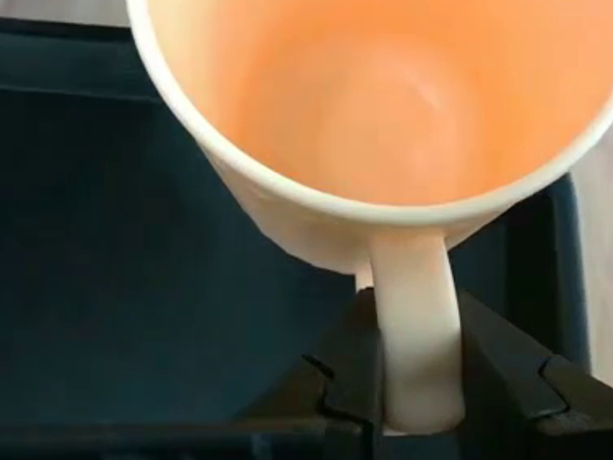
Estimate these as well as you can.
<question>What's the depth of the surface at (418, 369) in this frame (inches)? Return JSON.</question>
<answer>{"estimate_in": 3.4}</answer>
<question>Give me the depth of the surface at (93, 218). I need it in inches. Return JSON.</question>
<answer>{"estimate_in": 8.5}</answer>
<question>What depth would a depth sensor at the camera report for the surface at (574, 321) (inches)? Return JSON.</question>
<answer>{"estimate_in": 6.6}</answer>
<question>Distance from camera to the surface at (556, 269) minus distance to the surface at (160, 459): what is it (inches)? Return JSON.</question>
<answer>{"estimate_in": 5.5}</answer>
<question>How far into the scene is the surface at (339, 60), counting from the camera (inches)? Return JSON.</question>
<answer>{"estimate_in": 6.1}</answer>
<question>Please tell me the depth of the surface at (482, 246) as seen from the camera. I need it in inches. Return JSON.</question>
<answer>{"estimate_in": 7.8}</answer>
